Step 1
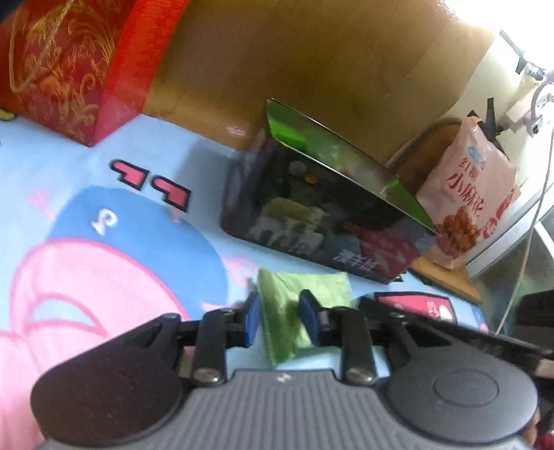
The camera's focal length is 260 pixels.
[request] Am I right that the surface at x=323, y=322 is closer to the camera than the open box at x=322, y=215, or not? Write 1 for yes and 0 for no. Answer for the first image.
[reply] 1
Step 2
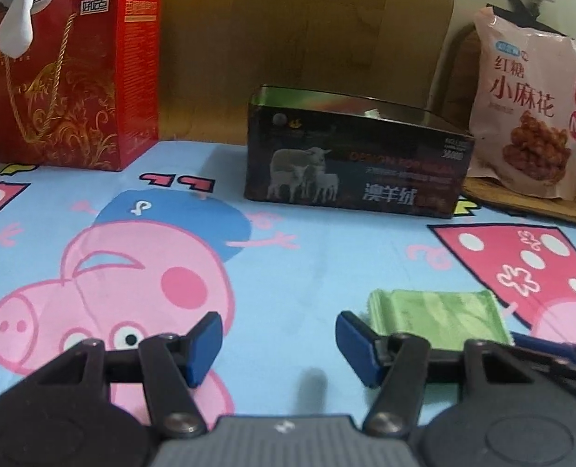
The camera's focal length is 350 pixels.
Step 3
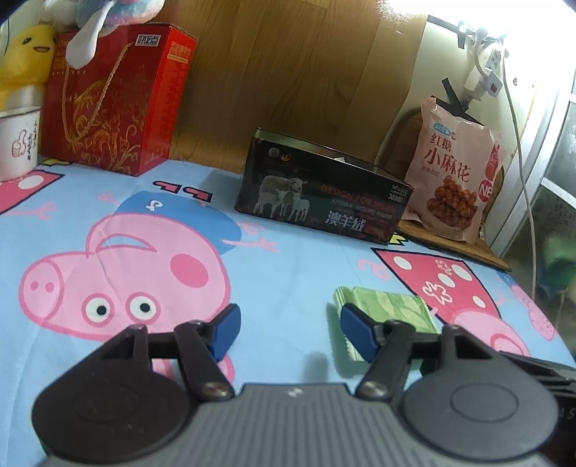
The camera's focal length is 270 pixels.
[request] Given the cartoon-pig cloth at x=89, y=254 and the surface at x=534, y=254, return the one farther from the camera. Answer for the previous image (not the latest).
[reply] The surface at x=534, y=254.
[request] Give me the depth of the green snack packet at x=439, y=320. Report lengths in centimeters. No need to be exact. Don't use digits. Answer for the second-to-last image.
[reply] Seventeen centimetres.
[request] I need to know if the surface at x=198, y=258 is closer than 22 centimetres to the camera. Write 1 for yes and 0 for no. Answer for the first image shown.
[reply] 1
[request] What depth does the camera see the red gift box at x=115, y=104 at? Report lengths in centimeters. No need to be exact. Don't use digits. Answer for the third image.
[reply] Twenty-four centimetres.
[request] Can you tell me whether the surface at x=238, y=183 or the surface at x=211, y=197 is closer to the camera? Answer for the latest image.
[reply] The surface at x=211, y=197.
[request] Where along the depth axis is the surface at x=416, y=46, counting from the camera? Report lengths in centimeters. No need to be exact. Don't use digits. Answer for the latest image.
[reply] Thirty-three centimetres.
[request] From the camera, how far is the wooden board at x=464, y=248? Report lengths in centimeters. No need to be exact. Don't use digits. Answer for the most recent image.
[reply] Forty-two centimetres.
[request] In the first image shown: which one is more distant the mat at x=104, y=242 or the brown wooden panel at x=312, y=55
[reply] The brown wooden panel.
